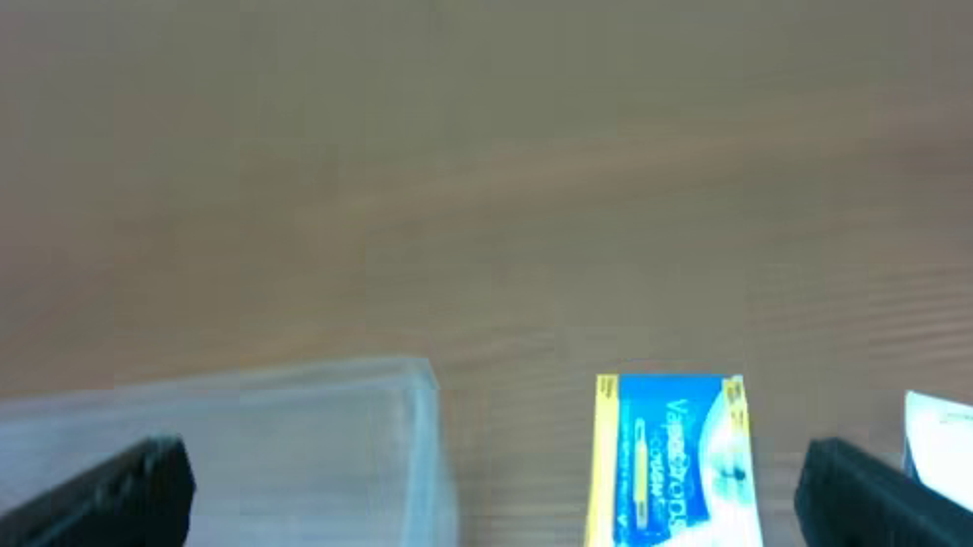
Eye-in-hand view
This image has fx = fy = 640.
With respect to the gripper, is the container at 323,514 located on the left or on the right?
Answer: Left.
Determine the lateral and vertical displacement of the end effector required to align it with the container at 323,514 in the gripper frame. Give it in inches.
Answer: 3.9 inches left; 9.3 inches down.
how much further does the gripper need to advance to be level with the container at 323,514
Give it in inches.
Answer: 8.0 inches.
